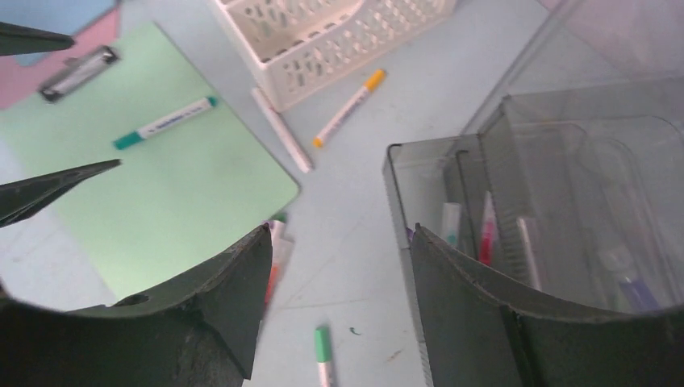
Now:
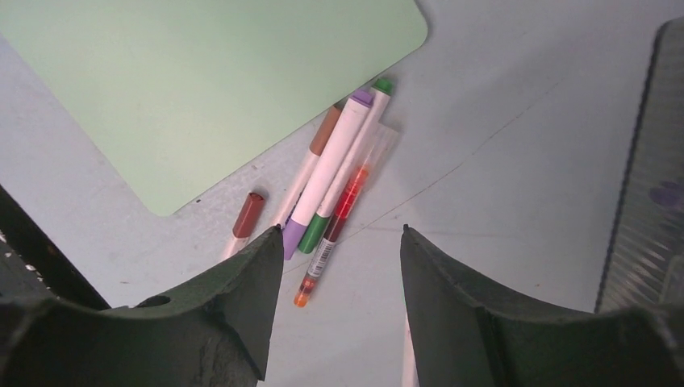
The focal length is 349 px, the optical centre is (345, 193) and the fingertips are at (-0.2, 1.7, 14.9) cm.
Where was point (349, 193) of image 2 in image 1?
[269, 284]
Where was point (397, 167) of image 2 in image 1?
[295, 263]
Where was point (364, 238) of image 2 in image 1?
[281, 317]
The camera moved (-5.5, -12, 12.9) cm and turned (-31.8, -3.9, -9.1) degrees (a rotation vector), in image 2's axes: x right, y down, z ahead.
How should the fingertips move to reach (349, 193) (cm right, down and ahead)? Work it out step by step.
In image 1: (269, 284)
Lens distortion: small
With the camera's turn undone = (269, 284) rotated by (31.8, 3.9, 9.1) degrees = (295, 74)
Shift in y = 74 - 193 = -119 px
Pixels from centre = 74 - 193 = -119 px
Depth = (focal length * move down - pixels from centre * move ahead) / shift = (349 * (-12) - (-119) * 12.9) / (-119) = (-4188 - (-1535.1)) / (-119) = -2652.9 / (-119) = 22.3 cm
Right of the camera = (x - centre x) * depth / focal length = (349 - 345) * 22.3 / 349 = 0.3 cm
Down from the camera = (y - centre y) * depth / focal length = (193 - 193) * 22.3 / 349 = 0.0 cm
Offset = (right, down, depth) - fingertips = (0.3, 0.0, 22.3) - (-0.2, 1.7, 14.9) = (0.5, -1.7, 7.4) cm
Between the fingers? no
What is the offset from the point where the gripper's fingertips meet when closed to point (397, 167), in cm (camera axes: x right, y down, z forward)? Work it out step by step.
In image 1: (295, 263)
Lens distortion: small
With the camera's turn undone = (295, 263) rotated by (31.8, 3.9, 9.1) degrees = (323, 56)
Shift in y = 56 - 167 = -111 px
Pixels from centre = 56 - 193 = -137 px
Depth = (focal length * move down - pixels from centre * move ahead) / shift = (349 * (-12) - (-137) * 12.9) / (-111) = (-4188 - (-1767.3)) / (-111) = -2420.7 / (-111) = 21.8 cm
Right of the camera = (x - centre x) * depth / focal length = (397 - 345) * 21.8 / 349 = 3.2 cm
Down from the camera = (y - centre y) * depth / focal length = (167 - 193) * 21.8 / 349 = -1.6 cm
Offset = (right, down, depth) - fingertips = (3.2, -1.6, 21.8) - (-0.2, 1.7, 14.9) = (3.4, -3.3, 6.9) cm
Between the fingers? no
